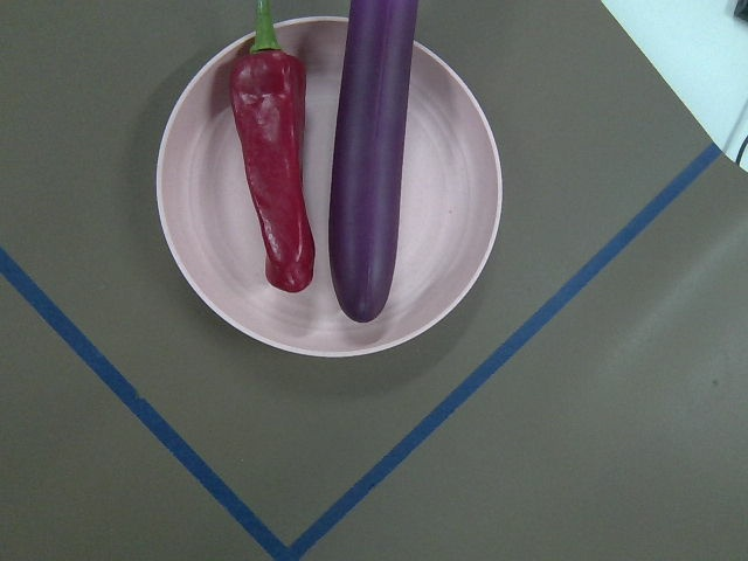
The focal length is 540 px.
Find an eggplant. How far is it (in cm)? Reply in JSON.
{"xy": [372, 104], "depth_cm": 29.5}
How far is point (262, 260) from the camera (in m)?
0.322
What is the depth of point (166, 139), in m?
0.300
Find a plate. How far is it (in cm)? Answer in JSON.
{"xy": [450, 205], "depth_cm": 34.1}
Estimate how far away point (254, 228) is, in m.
0.322
